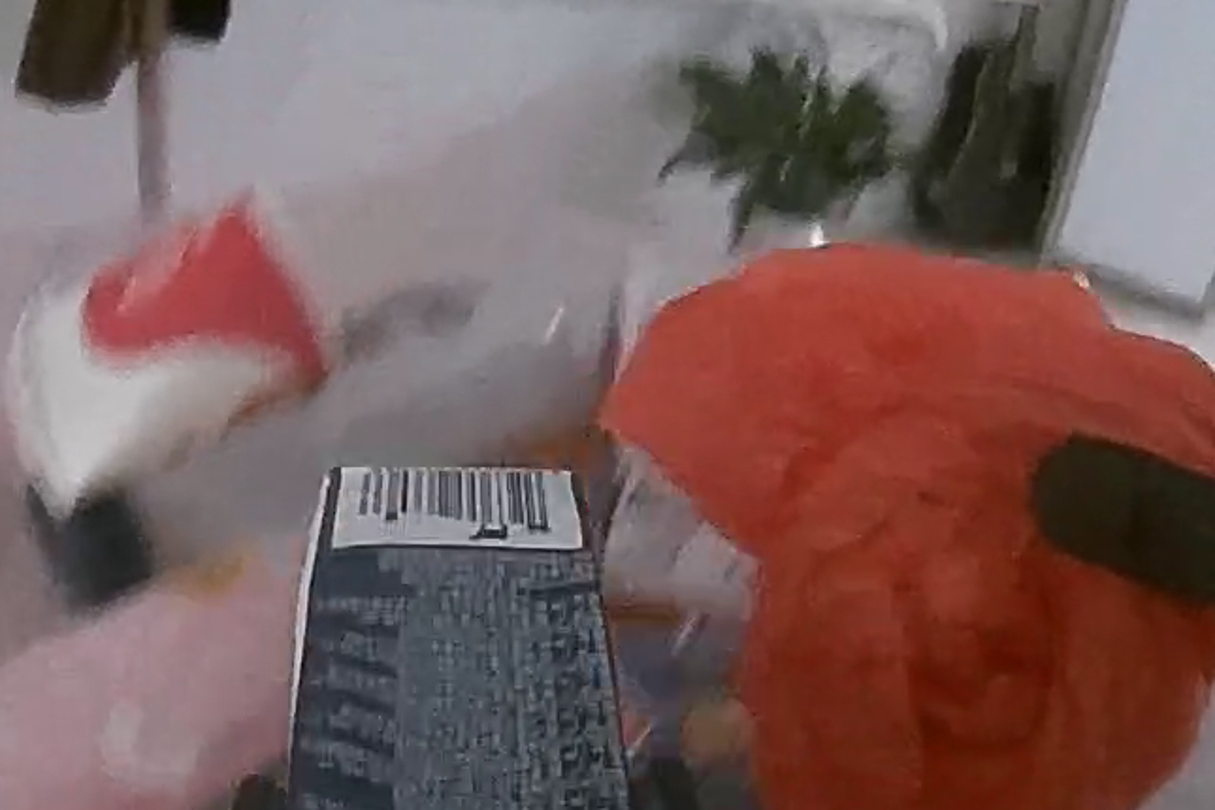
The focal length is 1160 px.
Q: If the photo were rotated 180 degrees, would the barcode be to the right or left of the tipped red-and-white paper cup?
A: Left
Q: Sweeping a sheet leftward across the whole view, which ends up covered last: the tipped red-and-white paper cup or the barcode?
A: The tipped red-and-white paper cup
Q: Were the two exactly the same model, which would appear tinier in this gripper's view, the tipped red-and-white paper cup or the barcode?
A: The tipped red-and-white paper cup
